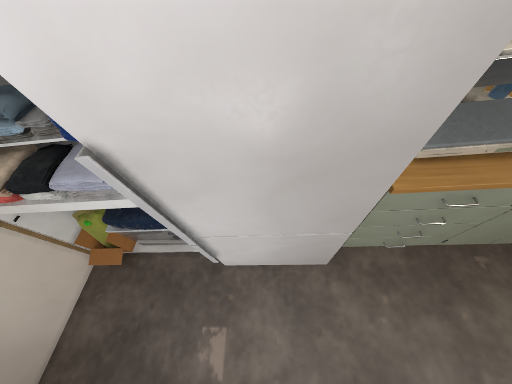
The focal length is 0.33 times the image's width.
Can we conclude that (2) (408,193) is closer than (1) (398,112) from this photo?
No

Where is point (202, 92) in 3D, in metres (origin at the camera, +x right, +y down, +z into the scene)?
(-0.093, -0.172, 0.323)

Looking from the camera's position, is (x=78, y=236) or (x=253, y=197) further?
(x=78, y=236)

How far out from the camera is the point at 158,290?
4.840 ft

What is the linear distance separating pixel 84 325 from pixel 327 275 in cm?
186.1

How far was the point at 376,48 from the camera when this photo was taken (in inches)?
10.48

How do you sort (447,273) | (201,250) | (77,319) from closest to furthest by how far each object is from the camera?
(201,250) < (447,273) < (77,319)

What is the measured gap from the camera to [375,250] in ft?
4.709

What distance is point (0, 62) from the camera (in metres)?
0.289

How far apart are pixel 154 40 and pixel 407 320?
5.809 feet

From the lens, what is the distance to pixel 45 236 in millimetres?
1319

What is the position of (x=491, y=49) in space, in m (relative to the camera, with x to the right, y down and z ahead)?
(0.334, -0.202, 0.265)

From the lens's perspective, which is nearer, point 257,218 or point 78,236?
point 257,218

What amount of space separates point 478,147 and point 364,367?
50.23 inches

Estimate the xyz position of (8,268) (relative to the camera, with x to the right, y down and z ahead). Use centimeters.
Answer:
(-151.4, 46.8, 114.2)

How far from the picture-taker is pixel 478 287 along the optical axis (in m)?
1.232

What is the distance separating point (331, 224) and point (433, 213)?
22.59 inches

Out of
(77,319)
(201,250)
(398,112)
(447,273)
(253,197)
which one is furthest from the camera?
(77,319)

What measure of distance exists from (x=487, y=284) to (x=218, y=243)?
178.1 centimetres

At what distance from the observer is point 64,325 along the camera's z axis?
141.5 centimetres

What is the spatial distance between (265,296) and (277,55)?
145.0cm

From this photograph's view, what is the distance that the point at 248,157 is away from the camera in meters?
0.455

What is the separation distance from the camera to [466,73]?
291 mm
